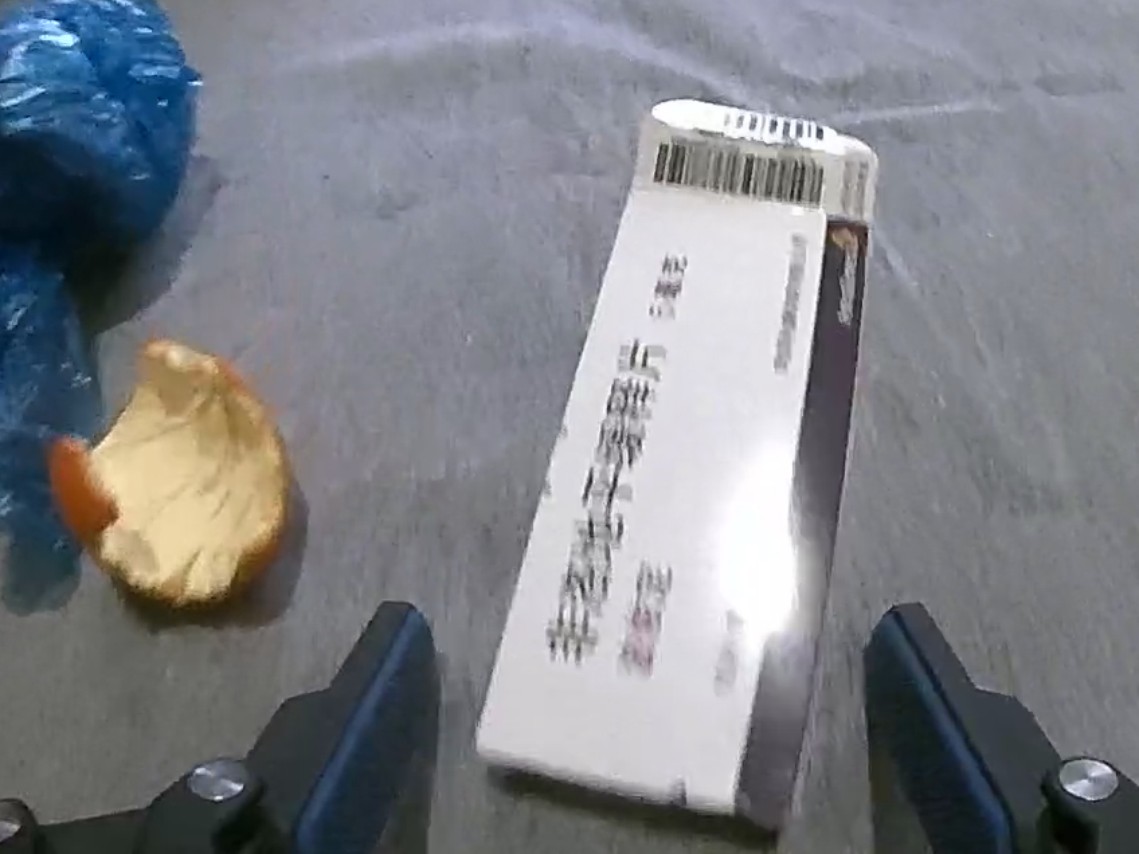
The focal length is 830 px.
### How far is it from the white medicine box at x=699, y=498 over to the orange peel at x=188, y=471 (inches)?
About 3.4 in.

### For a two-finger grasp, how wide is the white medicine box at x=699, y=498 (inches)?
About 1.8 in.

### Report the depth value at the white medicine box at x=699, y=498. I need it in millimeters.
About 123 mm.

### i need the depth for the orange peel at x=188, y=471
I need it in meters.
About 0.125 m.

